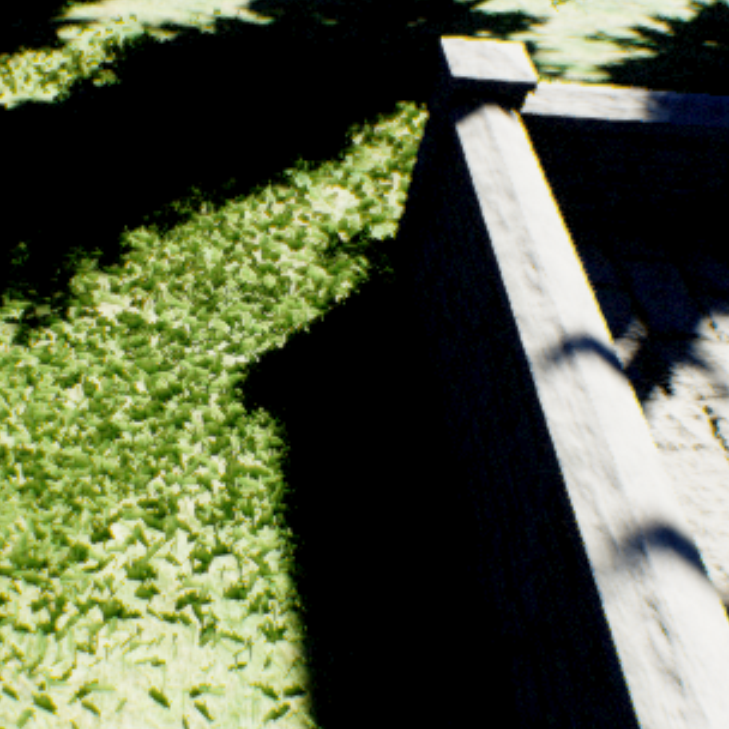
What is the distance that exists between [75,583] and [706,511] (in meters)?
2.79

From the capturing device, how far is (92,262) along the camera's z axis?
16.9 ft

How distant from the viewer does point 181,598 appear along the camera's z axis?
3268mm

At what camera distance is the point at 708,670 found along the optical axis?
7.28 feet

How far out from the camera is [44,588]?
3.20 m

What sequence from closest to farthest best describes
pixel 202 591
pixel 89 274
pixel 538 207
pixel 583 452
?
pixel 583 452 → pixel 202 591 → pixel 538 207 → pixel 89 274

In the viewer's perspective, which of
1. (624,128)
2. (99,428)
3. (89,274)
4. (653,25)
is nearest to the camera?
(99,428)

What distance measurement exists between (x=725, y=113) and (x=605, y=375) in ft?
7.93

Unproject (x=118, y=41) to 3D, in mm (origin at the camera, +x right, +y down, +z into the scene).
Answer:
(-2955, -3851, 8711)

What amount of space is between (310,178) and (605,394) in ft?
13.8

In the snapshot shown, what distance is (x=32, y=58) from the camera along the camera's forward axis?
8101mm

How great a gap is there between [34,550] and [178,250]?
2611 millimetres

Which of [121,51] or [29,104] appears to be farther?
[121,51]

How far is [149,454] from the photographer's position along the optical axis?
386 cm

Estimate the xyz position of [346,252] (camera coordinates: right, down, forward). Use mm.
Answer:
(-166, -814, 5600)

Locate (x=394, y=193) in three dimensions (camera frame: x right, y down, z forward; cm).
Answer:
(20, -142, 640)

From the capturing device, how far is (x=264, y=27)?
9.51 metres

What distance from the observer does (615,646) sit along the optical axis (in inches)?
90.4

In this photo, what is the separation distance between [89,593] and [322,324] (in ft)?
7.37

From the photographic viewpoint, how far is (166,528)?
3.53m

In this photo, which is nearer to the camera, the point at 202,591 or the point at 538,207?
the point at 202,591

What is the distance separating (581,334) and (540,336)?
14 cm
